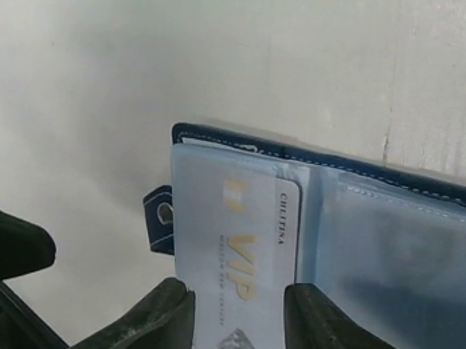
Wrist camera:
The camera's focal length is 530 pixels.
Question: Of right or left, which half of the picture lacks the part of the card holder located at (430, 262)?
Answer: left

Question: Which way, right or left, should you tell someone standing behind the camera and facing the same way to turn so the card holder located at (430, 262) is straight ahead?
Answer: right

